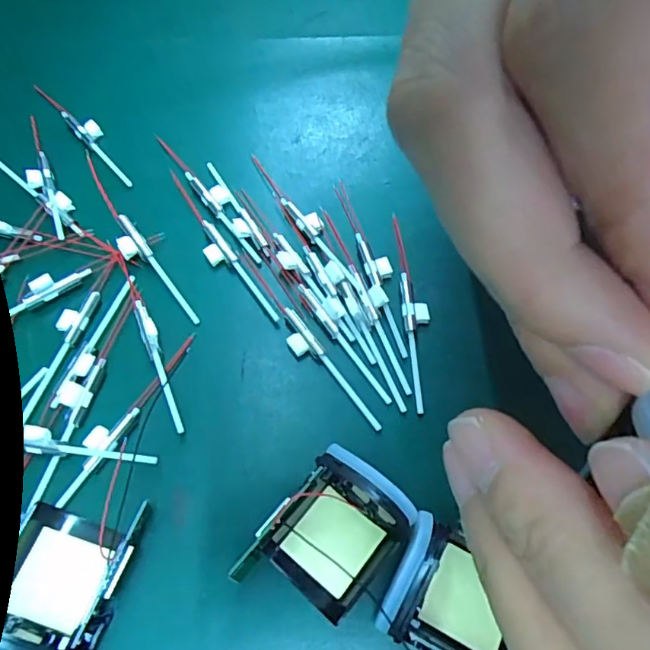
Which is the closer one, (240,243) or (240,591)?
(240,591)

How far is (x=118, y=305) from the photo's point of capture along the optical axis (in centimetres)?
21.7

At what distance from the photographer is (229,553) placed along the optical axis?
0.587 ft

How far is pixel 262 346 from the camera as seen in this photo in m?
0.212

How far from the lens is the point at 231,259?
0.742 feet

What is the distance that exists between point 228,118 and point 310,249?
0.099 m

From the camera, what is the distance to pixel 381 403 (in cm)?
20.1

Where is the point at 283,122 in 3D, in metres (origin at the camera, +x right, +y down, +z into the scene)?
(-0.021, -0.102, 0.271)

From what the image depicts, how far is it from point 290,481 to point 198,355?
60 millimetres

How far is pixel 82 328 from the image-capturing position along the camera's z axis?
21.1cm

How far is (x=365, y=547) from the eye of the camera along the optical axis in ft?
0.570

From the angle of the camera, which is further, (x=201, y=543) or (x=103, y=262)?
(x=103, y=262)

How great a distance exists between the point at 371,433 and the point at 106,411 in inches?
3.81

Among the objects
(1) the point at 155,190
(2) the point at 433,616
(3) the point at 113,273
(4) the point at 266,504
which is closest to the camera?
(2) the point at 433,616

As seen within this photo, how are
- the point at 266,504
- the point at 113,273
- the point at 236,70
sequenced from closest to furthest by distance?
the point at 266,504 < the point at 113,273 < the point at 236,70

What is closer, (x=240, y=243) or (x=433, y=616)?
(x=433, y=616)

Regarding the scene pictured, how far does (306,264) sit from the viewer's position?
0.225 metres

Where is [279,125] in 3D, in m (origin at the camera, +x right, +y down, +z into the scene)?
(-0.023, -0.100, 0.271)

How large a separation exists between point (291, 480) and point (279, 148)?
0.158m

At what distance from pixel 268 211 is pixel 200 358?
7.5cm

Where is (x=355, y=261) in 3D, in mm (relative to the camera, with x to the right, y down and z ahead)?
(13, -27, 228)

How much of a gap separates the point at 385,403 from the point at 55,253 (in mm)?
152

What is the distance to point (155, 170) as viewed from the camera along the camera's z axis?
25.2 centimetres
